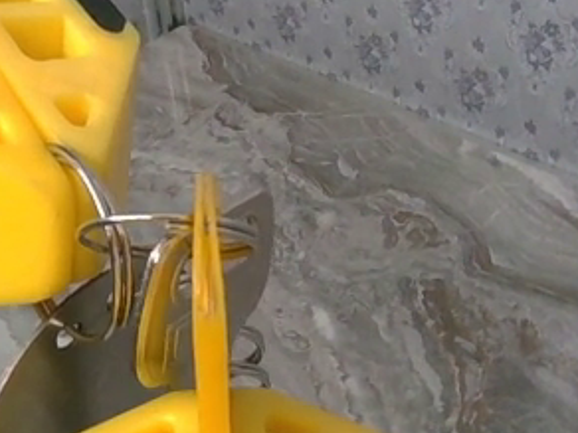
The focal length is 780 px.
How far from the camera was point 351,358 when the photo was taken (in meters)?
0.55

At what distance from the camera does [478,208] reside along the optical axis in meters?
0.66

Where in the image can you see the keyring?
(119, 236)

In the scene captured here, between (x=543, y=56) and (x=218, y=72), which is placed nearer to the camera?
(x=543, y=56)

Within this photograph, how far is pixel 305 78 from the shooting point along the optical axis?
82.5 cm

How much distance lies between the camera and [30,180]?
82 millimetres

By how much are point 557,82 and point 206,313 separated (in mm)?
646

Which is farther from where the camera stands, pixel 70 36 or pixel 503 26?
pixel 503 26

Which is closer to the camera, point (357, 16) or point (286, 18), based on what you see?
point (357, 16)

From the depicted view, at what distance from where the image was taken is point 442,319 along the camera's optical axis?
56.9cm

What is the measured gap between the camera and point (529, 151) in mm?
714

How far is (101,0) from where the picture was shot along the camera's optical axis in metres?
0.12

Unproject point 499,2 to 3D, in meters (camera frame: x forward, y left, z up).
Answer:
(0.663, -0.179, 0.183)

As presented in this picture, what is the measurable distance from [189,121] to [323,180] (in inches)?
6.51

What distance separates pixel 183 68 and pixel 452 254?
394 mm

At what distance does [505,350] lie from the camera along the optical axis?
21.52 inches

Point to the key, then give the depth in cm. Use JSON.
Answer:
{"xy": [208, 315], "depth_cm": 7.8}

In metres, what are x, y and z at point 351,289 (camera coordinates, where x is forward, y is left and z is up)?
(0.593, -0.045, -0.053)

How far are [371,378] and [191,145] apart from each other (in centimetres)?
31.0
